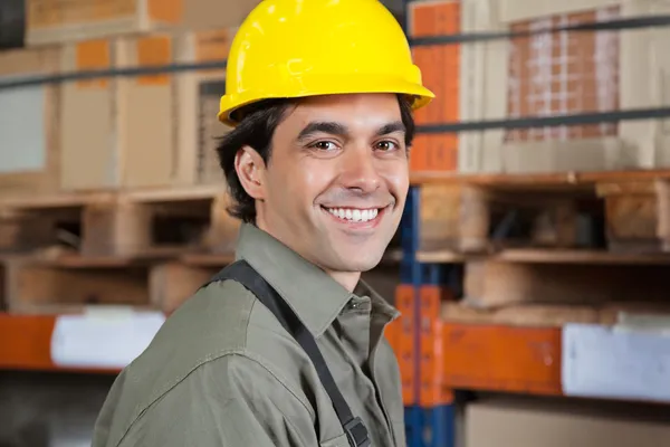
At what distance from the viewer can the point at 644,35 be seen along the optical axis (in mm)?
3062

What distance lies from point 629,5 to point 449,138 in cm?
75

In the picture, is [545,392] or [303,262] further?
[545,392]

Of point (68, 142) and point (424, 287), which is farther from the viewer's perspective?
point (68, 142)

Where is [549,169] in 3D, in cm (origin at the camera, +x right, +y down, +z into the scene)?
(73, -18, 321)

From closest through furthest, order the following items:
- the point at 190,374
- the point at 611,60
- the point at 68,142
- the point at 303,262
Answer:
1. the point at 190,374
2. the point at 303,262
3. the point at 611,60
4. the point at 68,142

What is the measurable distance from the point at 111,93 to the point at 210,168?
597 mm

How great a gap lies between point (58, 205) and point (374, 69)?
2.59 meters

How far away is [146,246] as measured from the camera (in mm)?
4219

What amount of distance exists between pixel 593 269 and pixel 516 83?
924 millimetres

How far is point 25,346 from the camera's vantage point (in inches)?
167

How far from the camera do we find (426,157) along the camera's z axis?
3402 millimetres

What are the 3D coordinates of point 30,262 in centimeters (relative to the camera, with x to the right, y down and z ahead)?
(-142, 18, 441)

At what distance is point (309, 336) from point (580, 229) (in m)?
2.93

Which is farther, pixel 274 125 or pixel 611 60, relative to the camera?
pixel 611 60

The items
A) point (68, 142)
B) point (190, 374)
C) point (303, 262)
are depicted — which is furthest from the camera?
point (68, 142)

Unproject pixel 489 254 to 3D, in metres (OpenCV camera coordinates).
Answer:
(0.55, 0.11, 3.34)

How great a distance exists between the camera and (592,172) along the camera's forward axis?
3121 mm

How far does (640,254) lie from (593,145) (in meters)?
0.40

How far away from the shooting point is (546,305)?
11.1 ft

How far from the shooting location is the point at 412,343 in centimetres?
339

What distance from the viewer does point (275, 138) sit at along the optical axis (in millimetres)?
2084

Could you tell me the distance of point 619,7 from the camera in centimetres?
312
